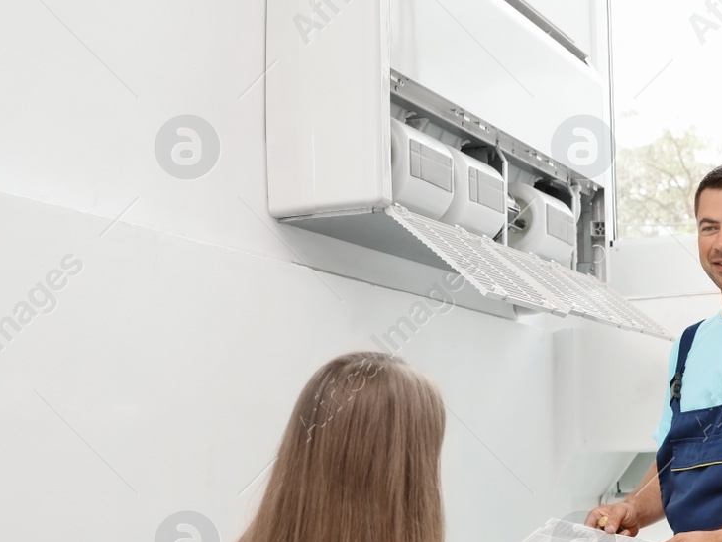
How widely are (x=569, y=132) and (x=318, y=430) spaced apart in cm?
194

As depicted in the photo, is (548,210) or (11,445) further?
(548,210)

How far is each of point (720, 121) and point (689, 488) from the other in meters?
2.00

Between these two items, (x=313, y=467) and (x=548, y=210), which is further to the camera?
(x=548, y=210)

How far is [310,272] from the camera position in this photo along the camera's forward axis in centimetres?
204

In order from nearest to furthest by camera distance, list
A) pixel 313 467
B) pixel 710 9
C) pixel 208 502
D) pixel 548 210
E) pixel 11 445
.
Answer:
pixel 313 467 < pixel 11 445 < pixel 208 502 < pixel 548 210 < pixel 710 9

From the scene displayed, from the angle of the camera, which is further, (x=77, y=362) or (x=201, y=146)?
(x=201, y=146)

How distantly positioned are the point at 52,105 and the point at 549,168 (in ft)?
5.02

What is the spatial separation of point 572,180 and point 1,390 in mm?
1878

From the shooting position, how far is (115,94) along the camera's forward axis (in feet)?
5.33

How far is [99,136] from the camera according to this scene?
1.59 meters

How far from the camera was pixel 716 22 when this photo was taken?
358 cm

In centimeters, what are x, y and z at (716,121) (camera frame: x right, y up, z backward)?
(112, 47, -355)

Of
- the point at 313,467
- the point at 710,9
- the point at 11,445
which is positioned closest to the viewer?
the point at 313,467

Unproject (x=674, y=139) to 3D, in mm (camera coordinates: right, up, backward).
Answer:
(1005, 419, -3612)

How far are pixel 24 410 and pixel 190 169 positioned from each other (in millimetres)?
522

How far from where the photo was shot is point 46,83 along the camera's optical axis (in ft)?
4.94

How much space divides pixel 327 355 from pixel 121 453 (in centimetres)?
62

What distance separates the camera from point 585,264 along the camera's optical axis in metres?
3.04

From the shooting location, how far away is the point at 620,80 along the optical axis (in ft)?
12.2

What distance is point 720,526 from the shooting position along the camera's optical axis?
1765 mm

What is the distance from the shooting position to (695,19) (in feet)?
11.9

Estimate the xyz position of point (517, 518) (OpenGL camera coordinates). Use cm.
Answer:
(39, -62, -276)
